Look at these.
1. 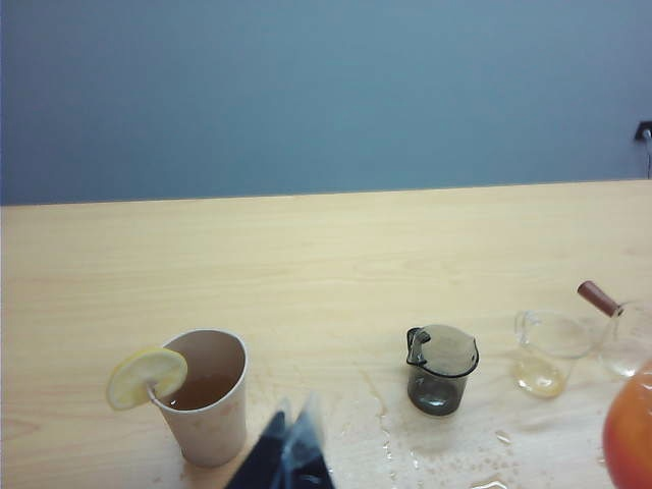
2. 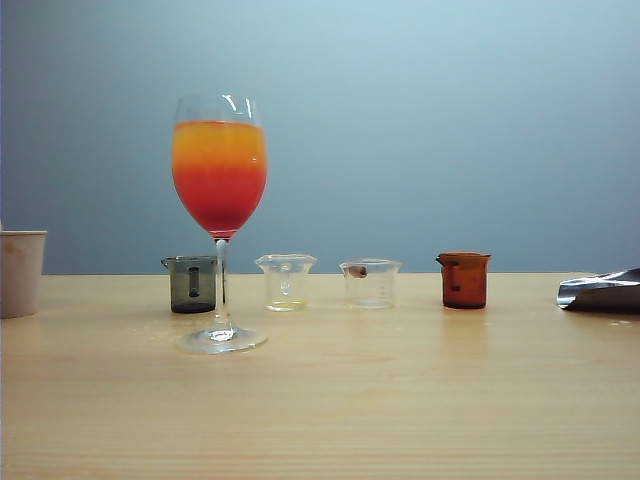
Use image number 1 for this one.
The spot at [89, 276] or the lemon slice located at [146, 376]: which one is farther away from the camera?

spot at [89, 276]

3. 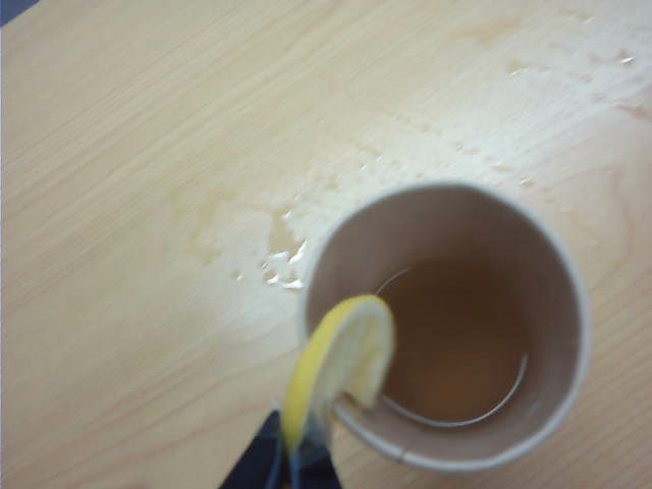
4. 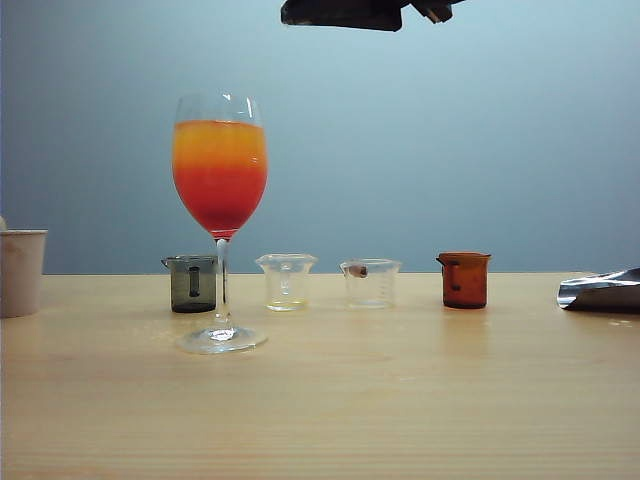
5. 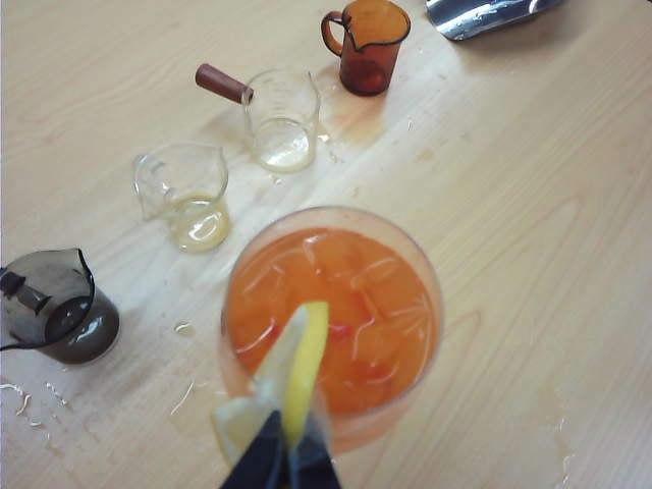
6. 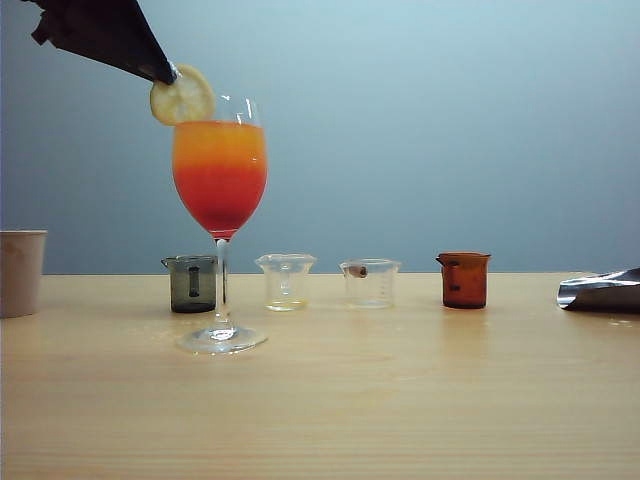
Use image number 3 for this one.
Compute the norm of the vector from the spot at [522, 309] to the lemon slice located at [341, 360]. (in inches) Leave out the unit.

3.2

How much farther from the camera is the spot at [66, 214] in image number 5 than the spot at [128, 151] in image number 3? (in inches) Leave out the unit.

2.4

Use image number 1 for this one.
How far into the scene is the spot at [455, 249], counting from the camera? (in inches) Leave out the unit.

24.6

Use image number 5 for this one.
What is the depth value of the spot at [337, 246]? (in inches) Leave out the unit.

6.1

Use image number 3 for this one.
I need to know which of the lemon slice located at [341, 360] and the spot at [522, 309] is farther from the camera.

spot at [522, 309]

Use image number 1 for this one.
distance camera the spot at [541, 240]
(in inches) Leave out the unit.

25.4

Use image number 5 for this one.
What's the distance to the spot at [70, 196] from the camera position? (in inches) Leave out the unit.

14.2

